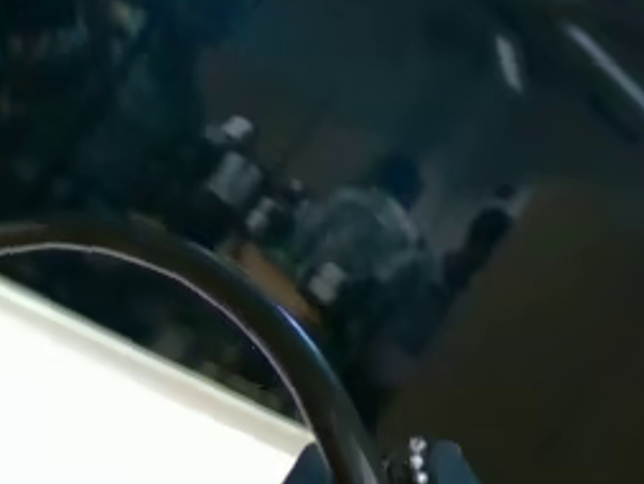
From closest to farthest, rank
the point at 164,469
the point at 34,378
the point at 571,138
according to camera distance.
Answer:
the point at 34,378, the point at 164,469, the point at 571,138

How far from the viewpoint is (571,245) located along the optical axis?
2.526 ft

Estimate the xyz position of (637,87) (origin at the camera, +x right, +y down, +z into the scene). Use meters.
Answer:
(0.304, -0.148, 0.768)

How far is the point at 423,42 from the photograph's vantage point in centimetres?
71.6

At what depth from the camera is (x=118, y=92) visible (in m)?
0.677

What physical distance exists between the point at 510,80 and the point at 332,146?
0.578 ft

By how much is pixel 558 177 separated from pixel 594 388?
206mm

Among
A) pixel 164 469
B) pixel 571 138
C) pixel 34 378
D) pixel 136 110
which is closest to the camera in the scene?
pixel 34 378

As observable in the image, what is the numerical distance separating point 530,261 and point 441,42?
0.218 metres

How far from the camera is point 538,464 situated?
0.783 meters

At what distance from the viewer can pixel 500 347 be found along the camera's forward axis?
0.754 metres

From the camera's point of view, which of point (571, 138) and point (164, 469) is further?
point (571, 138)

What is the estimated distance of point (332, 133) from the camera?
2.355 ft

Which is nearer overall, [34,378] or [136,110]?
[34,378]

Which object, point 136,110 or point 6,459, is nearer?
point 6,459

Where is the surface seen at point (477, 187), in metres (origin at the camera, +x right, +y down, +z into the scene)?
(0.144, -0.051, 0.753)

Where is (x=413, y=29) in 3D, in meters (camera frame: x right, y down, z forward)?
(0.081, -0.186, 0.712)

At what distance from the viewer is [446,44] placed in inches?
28.37

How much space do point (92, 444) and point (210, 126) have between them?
0.943 ft

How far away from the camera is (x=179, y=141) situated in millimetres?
693

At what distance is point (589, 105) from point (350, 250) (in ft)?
0.872

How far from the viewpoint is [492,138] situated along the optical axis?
74.7 centimetres

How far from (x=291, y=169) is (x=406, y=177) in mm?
103
